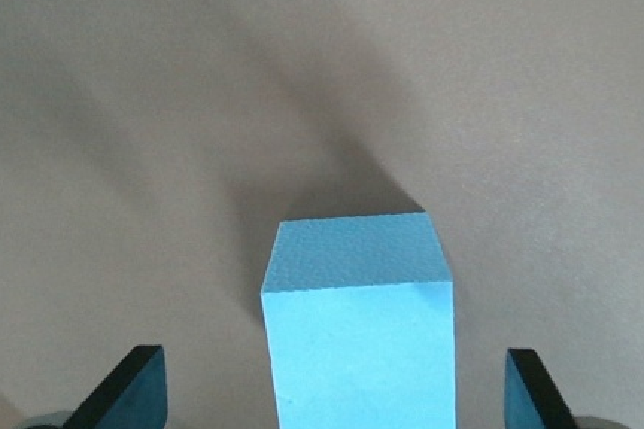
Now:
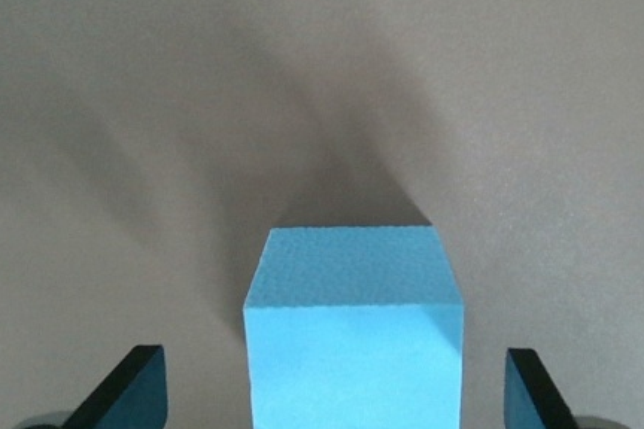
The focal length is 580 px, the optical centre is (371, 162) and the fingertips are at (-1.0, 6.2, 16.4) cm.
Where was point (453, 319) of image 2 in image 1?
[445, 294]
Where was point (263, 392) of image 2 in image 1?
[282, 365]
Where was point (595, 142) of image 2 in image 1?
[570, 128]
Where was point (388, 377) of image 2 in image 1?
[390, 347]
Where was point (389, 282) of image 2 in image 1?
[387, 264]
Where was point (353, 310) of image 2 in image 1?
[356, 290]
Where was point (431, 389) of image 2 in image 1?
[429, 356]
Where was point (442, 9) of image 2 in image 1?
[422, 16]
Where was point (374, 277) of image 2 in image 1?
[374, 261]
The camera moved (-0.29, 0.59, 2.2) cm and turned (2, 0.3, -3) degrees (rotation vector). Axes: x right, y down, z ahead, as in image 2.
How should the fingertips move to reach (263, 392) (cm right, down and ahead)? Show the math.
Match in image 1: (282, 365)
Lens distortion: small
With the camera's turn undone = (282, 365) rotated by (-2, -0.3, 3) degrees = (267, 383)
Shift in y = 383 − 392 = -9 px, too small to triangulate
Estimated depth ≈ 16.0 cm
Right of the camera = (x − centre x) × depth / focal length = (263 − 371) × 16.0 / 580 = -3.0 cm
Down from the camera = (y − centre y) × depth / focal length = (392 − 162) × 16.0 / 580 = 6.3 cm
From the fingertips = (right, down, depth) − fingertips = (-3.0, 6.3, 16.0) − (-1.0, 6.2, 16.4) = (-2.0, 0.1, -0.4) cm
Is that point where the fingertips would close? yes
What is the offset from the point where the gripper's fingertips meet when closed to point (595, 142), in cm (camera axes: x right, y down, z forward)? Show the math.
Match in image 1: (570, 128)
Lens distortion: small
With the camera's turn undone = (570, 128) rotated by (-2, -0.3, 3) degrees = (567, 159)
Shift in x = 567 − 595 = -28 px
Pixels from centre = 567 − 371 = 196 px
Depth = (focal length × move right − pixels from centre × move ahead) / shift = (580 × (-0.29) − 196 × 2.2) / (-28) = (-168.2 − 431.2) / (-28) = -599.4 / (-28) = 21.4 cm
Right of the camera = (x − centre x) × depth / focal length = (595 − 371) × 21.4 / 580 = 8.3 cm
Down from the camera = (y − centre y) × depth / focal length = (142 − 162) × 21.4 / 580 = -0.7 cm
From the fingertips = (right, down, depth) − fingertips = (8.3, -0.7, 21.4) − (-1.0, 6.2, 16.4) = (9.3, -6.9, 5.0) cm
Is that point where the fingertips would close? no
